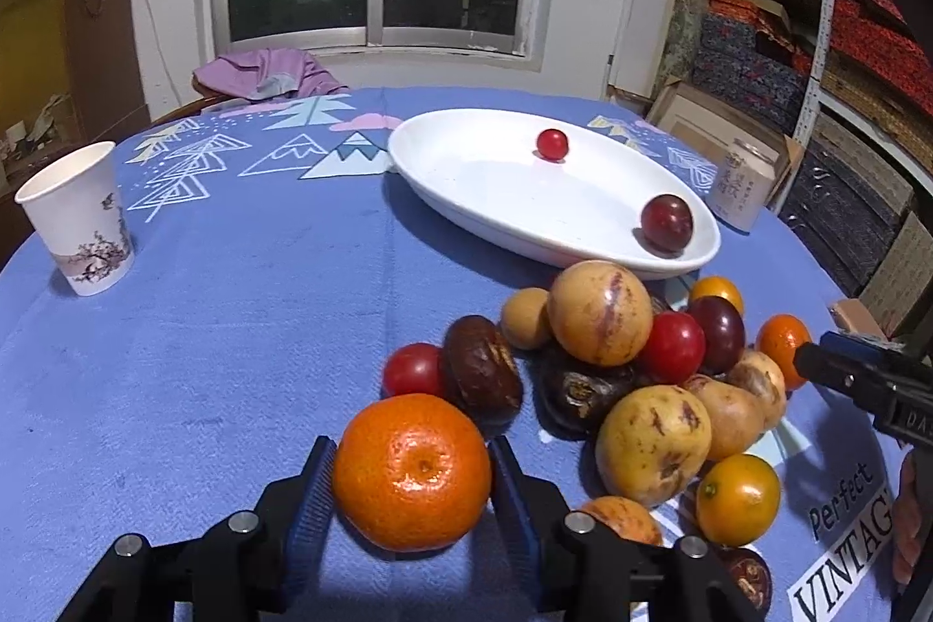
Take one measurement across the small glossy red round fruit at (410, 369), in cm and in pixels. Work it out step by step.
True size ≈ 2.0 cm
Opposite edges: (384, 369), (439, 369)
Size in the image = 439 − 384 = 55 px
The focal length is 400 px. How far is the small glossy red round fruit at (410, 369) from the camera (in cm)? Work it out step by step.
Distance from the camera = focal length × true size ÷ size in the image = 400 × 2.0 ÷ 55 = 14.5 cm
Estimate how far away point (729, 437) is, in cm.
11.5
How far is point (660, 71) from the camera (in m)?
1.053
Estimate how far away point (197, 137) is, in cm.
37.8
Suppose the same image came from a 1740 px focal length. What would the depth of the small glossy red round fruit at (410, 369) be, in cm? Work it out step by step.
Distance from the camera = focal length × true size ÷ size in the image = 1740 × 2.0 ÷ 55 = 63.3 cm
